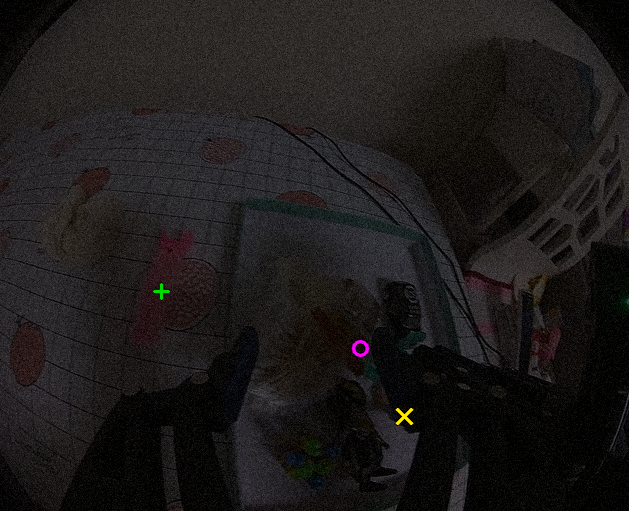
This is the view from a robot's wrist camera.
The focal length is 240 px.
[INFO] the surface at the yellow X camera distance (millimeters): 67
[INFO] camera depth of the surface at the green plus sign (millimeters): 161
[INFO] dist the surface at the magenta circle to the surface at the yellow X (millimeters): 90
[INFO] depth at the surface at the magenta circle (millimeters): 156
